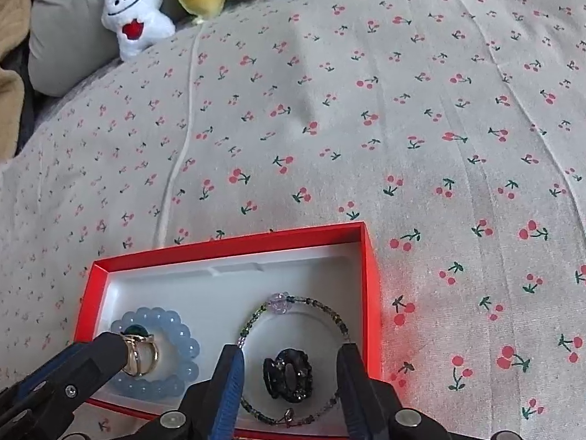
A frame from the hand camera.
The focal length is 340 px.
Q1. Does the black charm seen at (288, 377) measure wider than 0.9 cm? Answer in JSON.
A1. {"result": true}

Q2. Considering only the vertical axis of the image, is the black charm seen at (288, 377) down or up from the red box seen at (337, 234)? Answer in JSON.
A2. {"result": "down"}

